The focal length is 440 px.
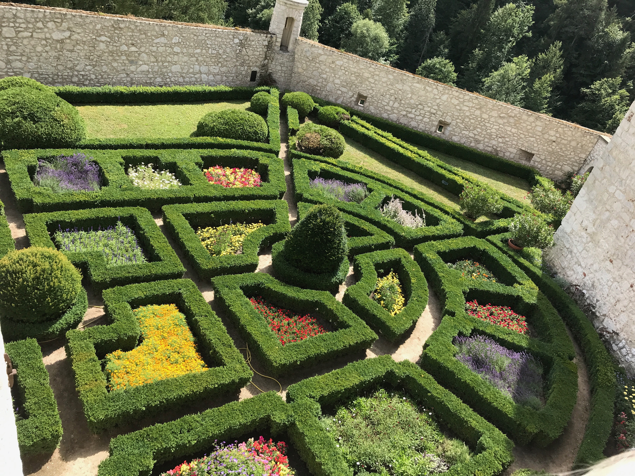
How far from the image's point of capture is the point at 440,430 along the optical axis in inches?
265

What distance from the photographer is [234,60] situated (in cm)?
1653

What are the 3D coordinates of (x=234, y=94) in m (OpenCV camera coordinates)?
(-3.13, -5.38, 16.53)

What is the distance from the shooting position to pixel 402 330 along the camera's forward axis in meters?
7.99

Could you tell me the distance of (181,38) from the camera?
14945 mm

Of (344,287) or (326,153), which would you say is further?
(326,153)

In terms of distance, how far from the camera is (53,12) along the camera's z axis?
12305mm

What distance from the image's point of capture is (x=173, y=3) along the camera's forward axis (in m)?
22.0

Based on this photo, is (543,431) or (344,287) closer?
(543,431)

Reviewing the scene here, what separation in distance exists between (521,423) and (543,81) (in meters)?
26.2

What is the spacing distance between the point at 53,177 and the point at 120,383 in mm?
5711

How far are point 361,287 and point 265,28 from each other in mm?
25649

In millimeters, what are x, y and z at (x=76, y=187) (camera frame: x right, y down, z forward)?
(-5294, -1107, 9695)

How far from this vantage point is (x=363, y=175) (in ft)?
42.5

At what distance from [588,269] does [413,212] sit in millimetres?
4297

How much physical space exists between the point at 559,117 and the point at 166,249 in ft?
98.9

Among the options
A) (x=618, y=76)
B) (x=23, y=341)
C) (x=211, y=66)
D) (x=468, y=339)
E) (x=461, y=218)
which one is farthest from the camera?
(x=618, y=76)

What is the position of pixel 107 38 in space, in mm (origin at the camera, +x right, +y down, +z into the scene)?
(-6471, -6152, 13555)

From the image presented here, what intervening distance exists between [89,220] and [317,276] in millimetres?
4691

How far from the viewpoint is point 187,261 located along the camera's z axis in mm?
8852

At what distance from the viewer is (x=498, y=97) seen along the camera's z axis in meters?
27.5

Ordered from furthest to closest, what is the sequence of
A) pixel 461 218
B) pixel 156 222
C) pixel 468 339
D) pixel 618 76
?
pixel 618 76 → pixel 461 218 → pixel 156 222 → pixel 468 339

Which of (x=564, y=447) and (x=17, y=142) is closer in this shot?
(x=564, y=447)
